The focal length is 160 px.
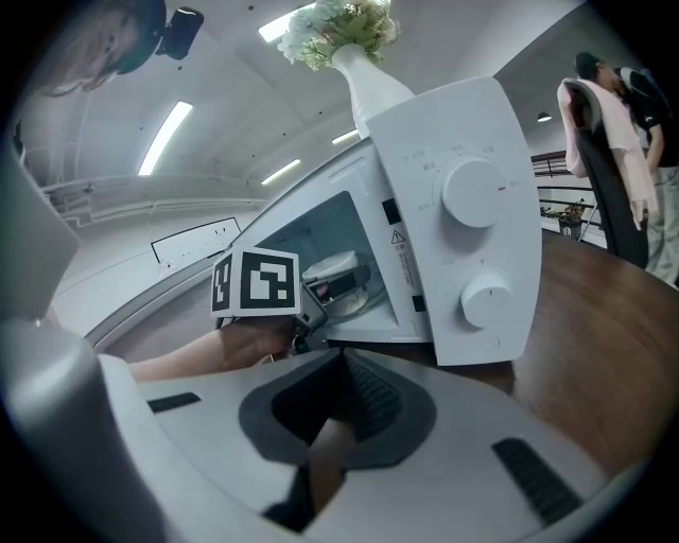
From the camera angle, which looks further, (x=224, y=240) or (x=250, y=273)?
(x=224, y=240)

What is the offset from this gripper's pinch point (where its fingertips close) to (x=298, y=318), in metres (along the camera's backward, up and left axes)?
(-0.045, 0.007, 0.037)

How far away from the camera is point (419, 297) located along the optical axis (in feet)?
0.537

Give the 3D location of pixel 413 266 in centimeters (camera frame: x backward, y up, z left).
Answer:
(-15.2, 0.5, -6.9)

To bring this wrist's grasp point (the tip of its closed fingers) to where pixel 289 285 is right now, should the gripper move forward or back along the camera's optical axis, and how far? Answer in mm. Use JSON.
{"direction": "forward", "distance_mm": 43}

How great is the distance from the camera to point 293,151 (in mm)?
4069

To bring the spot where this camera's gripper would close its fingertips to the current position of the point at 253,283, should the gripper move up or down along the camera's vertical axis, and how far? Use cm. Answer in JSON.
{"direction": "up", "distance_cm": 4.3}

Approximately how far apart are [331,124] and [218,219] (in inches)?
157.93

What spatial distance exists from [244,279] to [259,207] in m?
5.889

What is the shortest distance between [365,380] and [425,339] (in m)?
0.145

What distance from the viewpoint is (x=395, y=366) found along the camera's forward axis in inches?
3.15

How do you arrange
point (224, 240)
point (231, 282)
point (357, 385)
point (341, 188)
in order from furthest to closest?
point (224, 240), point (341, 188), point (231, 282), point (357, 385)

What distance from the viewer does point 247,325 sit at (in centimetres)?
15.0

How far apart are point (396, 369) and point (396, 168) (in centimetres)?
12.3

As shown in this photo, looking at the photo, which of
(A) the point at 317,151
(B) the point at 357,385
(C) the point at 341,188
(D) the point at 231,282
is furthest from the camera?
(A) the point at 317,151

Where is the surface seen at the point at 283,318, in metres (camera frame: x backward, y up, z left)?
(-0.168, -0.052, 0.066)

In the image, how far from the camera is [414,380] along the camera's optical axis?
0.213ft

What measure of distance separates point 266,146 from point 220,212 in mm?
2181

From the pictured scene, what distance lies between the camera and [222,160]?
298.6 centimetres

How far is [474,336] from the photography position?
0.384 ft

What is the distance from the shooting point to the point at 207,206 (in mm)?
3069

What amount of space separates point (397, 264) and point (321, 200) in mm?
104

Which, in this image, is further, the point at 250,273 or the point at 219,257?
the point at 219,257

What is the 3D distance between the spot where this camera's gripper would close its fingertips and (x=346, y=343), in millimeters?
181

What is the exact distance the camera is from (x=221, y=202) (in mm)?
3316

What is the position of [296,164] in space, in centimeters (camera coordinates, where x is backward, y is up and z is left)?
(-451.0, 345.0, 151.3)

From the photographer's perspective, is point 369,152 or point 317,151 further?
point 317,151
